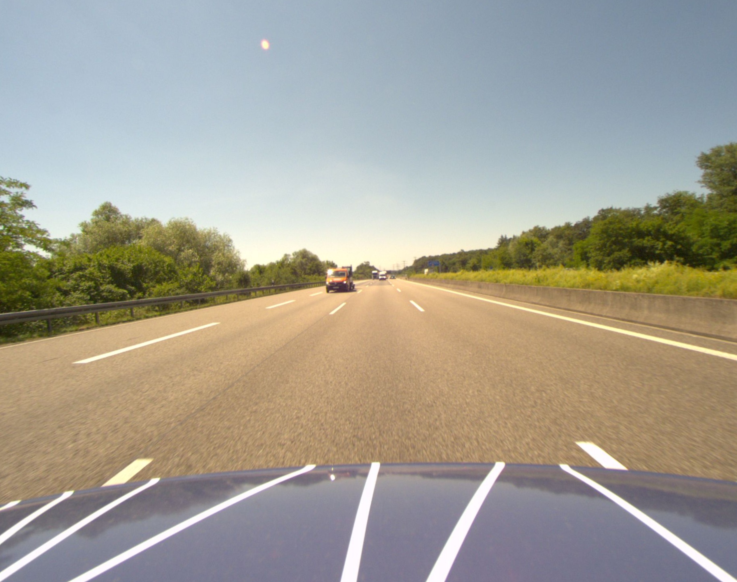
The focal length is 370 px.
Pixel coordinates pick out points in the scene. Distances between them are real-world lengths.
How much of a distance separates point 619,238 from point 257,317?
5149 centimetres

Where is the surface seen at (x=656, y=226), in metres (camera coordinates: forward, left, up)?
(49.06, -39.29, 8.76)

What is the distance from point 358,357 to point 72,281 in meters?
18.6

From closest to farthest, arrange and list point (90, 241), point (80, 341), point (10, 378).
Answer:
point (10, 378) → point (80, 341) → point (90, 241)

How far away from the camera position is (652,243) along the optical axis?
48387mm

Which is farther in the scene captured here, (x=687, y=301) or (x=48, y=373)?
(x=687, y=301)

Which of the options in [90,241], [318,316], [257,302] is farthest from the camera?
[90,241]

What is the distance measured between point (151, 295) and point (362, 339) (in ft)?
54.7

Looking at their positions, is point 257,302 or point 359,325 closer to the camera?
point 359,325

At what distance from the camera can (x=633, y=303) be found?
1026cm

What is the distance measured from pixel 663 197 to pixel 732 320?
90.2 meters

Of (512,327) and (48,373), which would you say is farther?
(512,327)

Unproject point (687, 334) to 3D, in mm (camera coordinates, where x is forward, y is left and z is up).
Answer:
(8242, -7250, -978)

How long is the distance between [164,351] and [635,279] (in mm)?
13721

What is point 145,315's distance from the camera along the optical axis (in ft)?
63.5

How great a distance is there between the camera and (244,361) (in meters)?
7.45

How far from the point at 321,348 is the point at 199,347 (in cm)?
316

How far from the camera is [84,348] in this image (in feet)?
32.0

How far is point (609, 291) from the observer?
11828mm

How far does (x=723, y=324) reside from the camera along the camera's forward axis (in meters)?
7.50

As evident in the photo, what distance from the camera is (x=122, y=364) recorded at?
768cm

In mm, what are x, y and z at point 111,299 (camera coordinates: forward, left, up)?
(18847, 12955, -389)

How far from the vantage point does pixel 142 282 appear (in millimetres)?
21404
